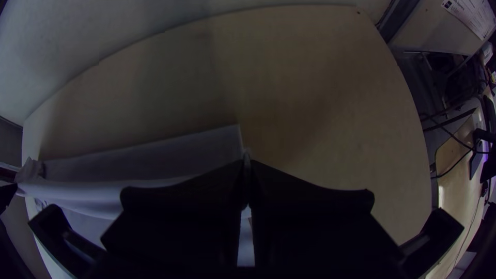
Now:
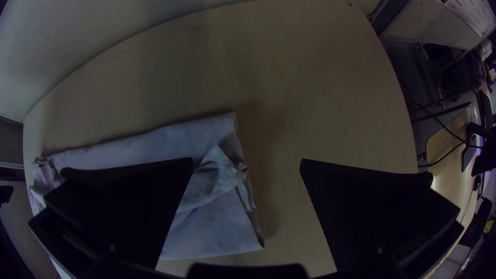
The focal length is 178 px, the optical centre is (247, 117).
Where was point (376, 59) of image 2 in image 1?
[387, 68]
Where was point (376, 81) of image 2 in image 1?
[388, 91]
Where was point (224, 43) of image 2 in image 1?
[230, 51]
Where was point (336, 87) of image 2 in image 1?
[347, 98]
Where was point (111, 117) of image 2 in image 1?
[110, 125]
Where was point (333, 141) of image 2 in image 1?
[345, 156]
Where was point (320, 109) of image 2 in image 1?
[332, 122]
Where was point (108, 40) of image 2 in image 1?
[111, 46]
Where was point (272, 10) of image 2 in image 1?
[279, 18]
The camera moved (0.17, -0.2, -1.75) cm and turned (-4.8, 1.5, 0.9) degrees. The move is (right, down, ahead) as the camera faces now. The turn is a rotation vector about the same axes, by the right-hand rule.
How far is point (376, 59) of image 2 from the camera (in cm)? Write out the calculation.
Match in image 1: (387, 68)
Lens distortion: too large to triangulate
Estimated depth: about 22.6 cm
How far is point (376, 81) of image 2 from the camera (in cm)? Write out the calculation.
Match in image 1: (388, 91)
Lens distortion: too large to triangulate
Estimated depth: about 21.9 cm
